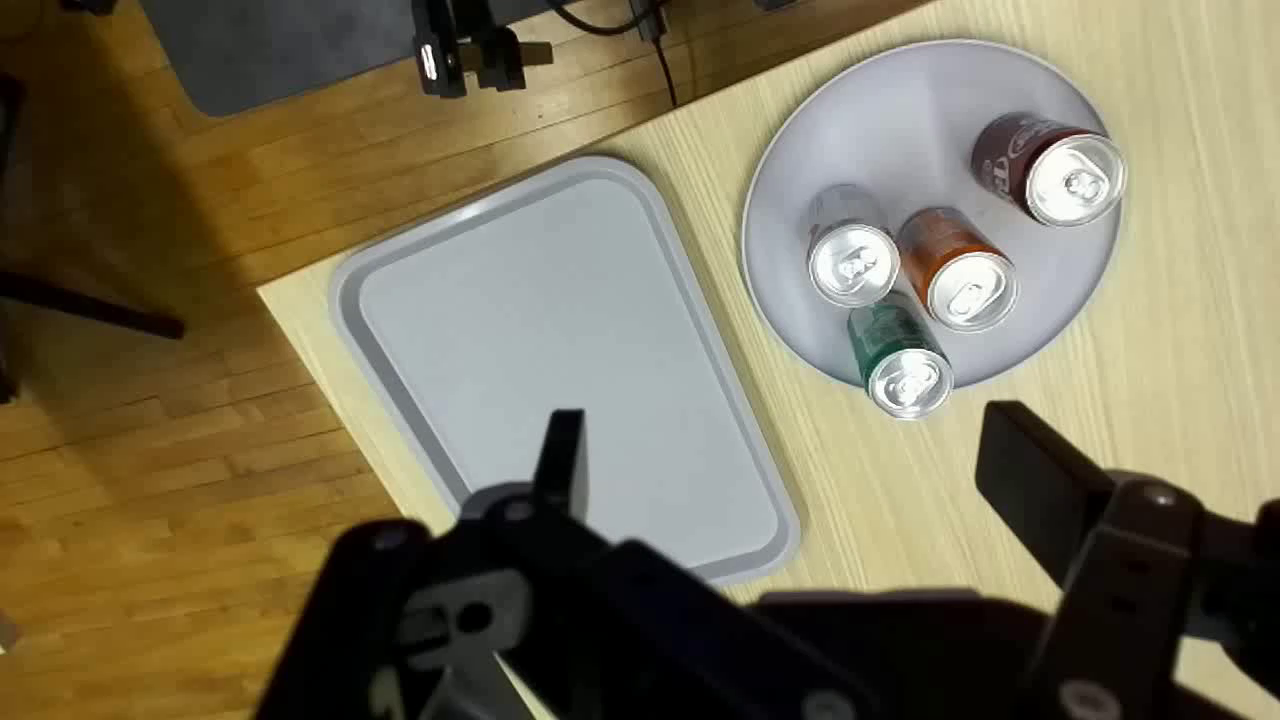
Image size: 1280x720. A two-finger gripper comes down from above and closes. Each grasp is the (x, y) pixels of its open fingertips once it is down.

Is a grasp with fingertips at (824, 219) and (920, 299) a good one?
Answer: No

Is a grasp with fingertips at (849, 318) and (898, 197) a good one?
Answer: Yes

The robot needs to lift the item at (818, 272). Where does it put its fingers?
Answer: [[794, 276], [903, 228]]

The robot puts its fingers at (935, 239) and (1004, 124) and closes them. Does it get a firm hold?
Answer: No

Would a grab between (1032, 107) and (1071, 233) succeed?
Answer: Yes

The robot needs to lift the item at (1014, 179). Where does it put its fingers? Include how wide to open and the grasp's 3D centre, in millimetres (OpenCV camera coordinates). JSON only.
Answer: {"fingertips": [[1012, 226], [1096, 111]], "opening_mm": 77, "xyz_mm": [248, -110, 446]}

